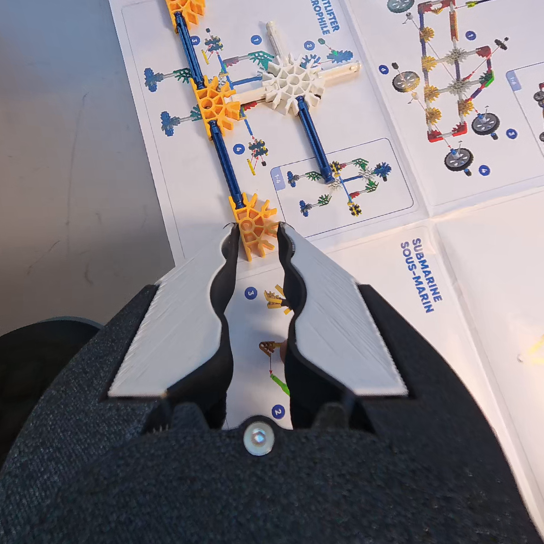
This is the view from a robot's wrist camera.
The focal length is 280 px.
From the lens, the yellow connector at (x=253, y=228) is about 15 cm away.
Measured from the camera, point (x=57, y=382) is 6 cm away.
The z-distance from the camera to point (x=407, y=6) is 18 cm.
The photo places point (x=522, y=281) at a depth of 16 cm.
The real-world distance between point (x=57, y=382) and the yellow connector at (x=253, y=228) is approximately 11 cm.
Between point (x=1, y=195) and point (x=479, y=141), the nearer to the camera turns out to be point (x=1, y=195).
